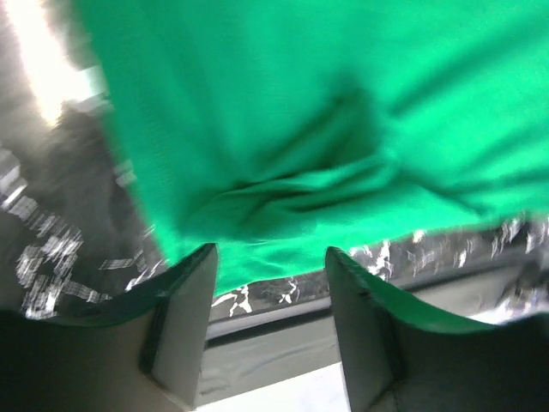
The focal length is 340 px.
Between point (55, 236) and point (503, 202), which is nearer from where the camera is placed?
point (55, 236)

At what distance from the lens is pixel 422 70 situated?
15.5 cm

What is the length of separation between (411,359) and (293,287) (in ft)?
0.674

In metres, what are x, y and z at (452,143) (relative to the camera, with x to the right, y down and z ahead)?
(0.106, -0.039, 0.200)

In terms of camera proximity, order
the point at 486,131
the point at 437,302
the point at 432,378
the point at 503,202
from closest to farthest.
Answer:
the point at 432,378, the point at 486,131, the point at 503,202, the point at 437,302

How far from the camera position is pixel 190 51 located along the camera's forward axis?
0.114 m

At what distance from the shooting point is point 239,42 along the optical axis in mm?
118

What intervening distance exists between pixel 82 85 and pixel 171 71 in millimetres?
31

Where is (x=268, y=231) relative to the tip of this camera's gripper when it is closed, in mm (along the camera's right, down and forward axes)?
(-1, -9, 7)

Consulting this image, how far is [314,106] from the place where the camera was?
0.481 feet

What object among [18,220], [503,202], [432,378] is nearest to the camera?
[432,378]

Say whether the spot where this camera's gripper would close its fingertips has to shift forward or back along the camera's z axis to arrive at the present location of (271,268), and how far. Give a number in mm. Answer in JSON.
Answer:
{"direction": "forward", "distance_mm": 45}

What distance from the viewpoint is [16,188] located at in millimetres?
131

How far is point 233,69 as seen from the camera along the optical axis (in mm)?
123

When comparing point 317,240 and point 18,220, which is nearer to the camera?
point 18,220

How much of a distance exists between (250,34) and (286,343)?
281 mm

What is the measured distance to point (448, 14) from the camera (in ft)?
0.454

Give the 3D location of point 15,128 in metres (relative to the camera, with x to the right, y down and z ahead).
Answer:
(-0.092, -0.029, 0.117)

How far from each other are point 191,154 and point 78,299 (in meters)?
0.113

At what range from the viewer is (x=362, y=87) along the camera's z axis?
151 millimetres

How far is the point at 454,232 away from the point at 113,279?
0.880ft

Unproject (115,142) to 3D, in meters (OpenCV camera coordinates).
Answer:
(-0.064, -0.026, 0.133)

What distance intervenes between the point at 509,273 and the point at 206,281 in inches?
17.24

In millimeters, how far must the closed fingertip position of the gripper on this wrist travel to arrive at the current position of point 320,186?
40

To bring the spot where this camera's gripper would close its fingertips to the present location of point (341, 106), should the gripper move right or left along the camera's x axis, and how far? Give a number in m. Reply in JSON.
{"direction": "right", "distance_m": 0.031}

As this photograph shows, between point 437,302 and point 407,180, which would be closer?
point 407,180

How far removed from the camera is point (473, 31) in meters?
0.148
